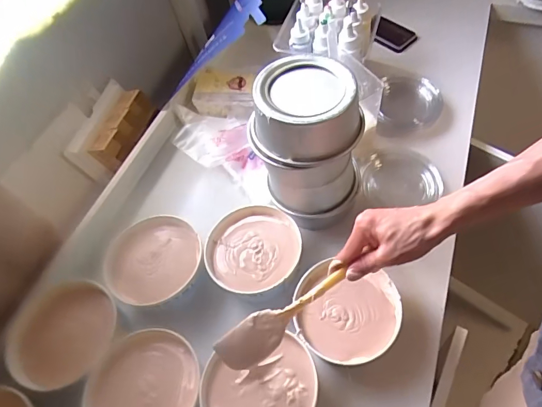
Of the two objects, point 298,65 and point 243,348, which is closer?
point 243,348

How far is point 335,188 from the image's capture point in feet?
2.13

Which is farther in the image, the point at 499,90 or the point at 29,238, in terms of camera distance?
the point at 499,90

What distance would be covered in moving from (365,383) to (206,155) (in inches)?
20.47

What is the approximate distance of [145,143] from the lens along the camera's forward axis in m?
0.87

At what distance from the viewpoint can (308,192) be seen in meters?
0.65

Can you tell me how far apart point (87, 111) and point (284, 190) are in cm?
54.5

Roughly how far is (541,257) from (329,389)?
1.12m

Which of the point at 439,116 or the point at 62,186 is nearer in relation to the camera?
the point at 439,116

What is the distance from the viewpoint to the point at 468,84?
114.6cm

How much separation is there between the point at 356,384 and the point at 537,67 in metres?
1.07

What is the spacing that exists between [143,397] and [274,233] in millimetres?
303

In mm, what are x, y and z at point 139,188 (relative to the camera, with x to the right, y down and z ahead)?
(-264, -31, 857)

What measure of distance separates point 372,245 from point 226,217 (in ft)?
1.03

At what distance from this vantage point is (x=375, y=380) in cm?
62.1

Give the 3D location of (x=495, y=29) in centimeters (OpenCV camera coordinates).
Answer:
(61.4, -47.6, 104.4)

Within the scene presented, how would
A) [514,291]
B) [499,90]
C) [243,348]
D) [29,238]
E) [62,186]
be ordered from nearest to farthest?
[243,348] < [29,238] < [62,186] < [499,90] < [514,291]

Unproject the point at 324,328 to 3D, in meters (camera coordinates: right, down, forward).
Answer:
(0.079, 0.183, 0.602)

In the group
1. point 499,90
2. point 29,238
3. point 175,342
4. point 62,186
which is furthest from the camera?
point 499,90

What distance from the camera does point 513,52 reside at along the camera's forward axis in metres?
1.09

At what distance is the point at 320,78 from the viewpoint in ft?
1.88

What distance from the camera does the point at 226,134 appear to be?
894mm

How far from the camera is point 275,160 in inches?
22.54
